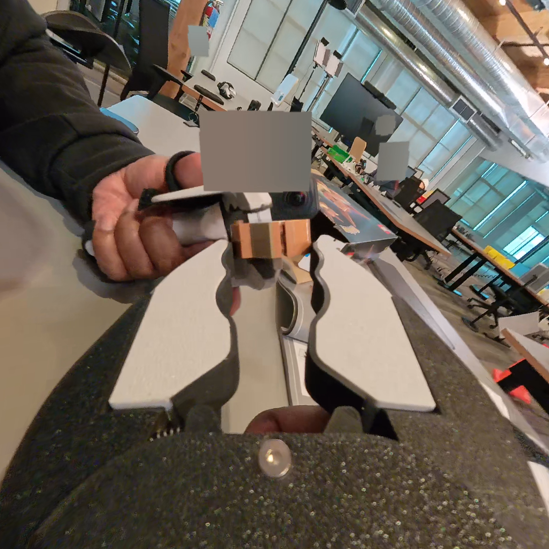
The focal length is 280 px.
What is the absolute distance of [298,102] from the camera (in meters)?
3.85

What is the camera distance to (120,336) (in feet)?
0.25

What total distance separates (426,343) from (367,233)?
441mm

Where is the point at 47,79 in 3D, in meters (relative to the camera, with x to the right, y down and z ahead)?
(-0.209, -0.180, 0.250)

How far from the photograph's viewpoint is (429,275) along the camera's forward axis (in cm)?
465.3

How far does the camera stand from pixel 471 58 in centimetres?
400.5

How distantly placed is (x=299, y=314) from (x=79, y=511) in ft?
0.78

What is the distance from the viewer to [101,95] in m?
2.14

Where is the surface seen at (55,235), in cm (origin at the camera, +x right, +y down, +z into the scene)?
(-18.4, -3.4, 23.3)

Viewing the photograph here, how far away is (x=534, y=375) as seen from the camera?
53.83 inches

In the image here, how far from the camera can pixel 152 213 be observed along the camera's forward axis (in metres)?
0.20

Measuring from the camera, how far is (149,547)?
0.135 ft

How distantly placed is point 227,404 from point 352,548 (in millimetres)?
180

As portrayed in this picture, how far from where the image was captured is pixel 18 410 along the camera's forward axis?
14.5 centimetres

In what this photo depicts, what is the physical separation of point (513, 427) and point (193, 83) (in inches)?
85.47

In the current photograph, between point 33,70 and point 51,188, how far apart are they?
0.10 m

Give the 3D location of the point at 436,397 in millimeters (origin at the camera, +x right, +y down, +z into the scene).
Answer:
(37, 28, 65)

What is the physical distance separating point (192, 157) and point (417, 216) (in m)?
3.50
